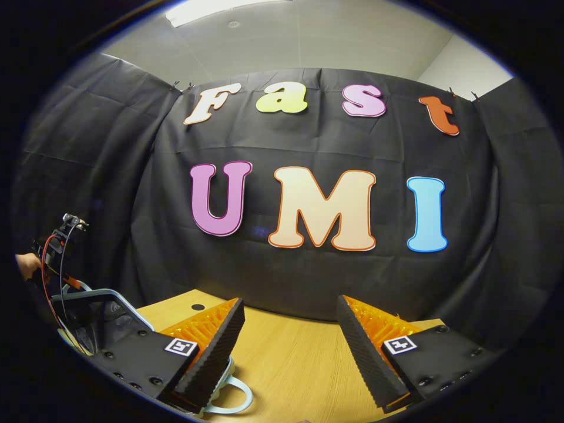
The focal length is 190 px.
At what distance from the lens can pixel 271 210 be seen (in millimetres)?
672

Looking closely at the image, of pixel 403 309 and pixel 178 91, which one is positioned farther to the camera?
pixel 178 91

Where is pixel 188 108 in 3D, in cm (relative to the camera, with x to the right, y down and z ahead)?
(-57.0, -70.4, 87.5)

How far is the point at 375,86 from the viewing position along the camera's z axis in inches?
25.90

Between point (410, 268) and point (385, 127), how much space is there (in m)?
0.65

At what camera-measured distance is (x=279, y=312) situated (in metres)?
0.65

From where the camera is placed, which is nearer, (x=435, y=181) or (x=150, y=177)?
(x=435, y=181)

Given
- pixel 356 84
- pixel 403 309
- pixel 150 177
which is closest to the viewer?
pixel 403 309

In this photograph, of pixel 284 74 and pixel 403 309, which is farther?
pixel 284 74

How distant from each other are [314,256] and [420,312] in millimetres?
550

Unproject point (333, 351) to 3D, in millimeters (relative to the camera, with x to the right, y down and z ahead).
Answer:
(151, 485, 407)

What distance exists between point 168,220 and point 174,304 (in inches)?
16.87

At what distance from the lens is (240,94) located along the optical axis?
81.3 cm

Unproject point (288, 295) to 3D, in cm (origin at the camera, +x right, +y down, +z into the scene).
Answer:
(2.2, 35.2, 63.9)

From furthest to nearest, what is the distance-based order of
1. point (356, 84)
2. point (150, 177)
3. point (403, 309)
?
point (150, 177) → point (356, 84) → point (403, 309)

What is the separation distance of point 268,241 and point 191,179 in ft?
1.53

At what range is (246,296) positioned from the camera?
68.4cm

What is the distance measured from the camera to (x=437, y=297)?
494 mm

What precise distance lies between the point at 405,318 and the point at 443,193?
0.59 metres

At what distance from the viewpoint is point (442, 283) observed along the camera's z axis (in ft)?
1.61

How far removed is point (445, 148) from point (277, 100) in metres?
0.81

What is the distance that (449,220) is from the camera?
506 mm

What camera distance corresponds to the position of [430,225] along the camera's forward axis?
1.753 feet
